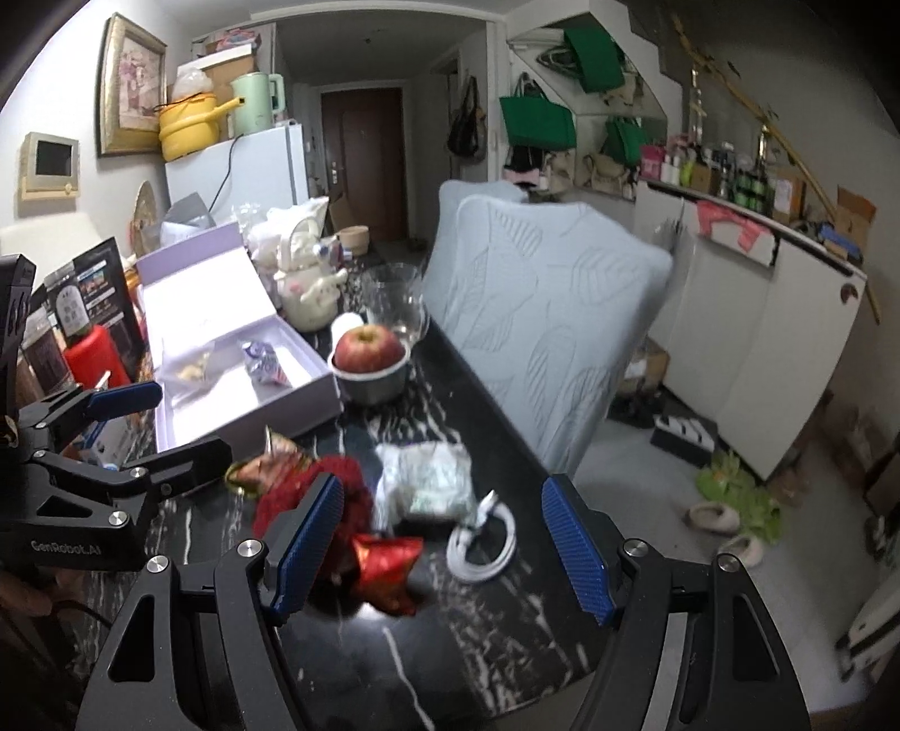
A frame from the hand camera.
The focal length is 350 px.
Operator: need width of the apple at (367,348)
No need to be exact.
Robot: Best guess: 77 millimetres.
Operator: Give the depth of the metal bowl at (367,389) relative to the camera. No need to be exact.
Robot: It's 378 millimetres away.
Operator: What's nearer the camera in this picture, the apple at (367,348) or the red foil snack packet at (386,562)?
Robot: The red foil snack packet is closer.
